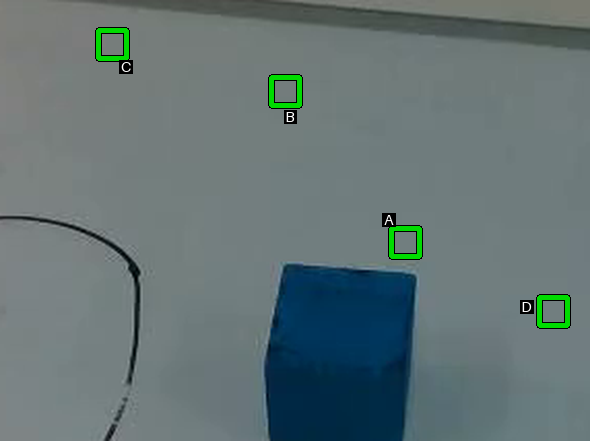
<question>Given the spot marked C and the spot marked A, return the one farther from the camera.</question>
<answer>the spot marked C</answer>
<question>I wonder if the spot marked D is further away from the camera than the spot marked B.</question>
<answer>no</answer>
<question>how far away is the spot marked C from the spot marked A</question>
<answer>roughly 0.207 m</answer>
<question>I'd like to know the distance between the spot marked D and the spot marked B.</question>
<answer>roughly 0.188 m</answer>
